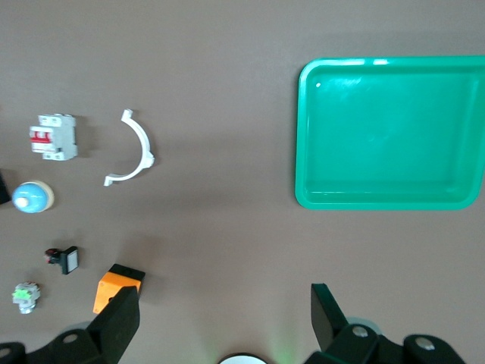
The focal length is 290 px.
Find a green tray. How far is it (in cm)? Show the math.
Pixel: (391, 136)
Edge pixels: (390, 58), (390, 208)
Span in the image = 208 − 58 = 150 px
Real span ≈ 26.4 cm
Depth = focal length × real span / span in the image = 290 × 26.4 / 150 = 51.0 cm
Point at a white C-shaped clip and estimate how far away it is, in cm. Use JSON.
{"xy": [147, 159], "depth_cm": 54.1}
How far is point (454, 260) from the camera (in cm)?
59.3
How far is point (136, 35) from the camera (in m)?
0.499
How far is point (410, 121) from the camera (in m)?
0.522
